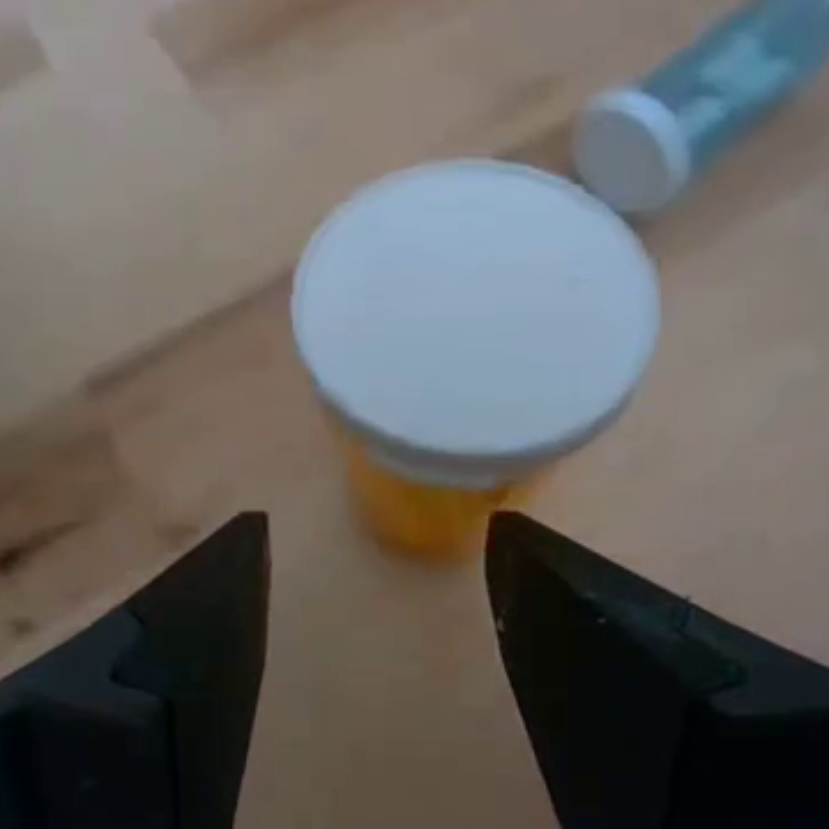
Not the length, the width: how wide is the white cap? Answer in m. A rough figure will do.
approx. 0.05 m

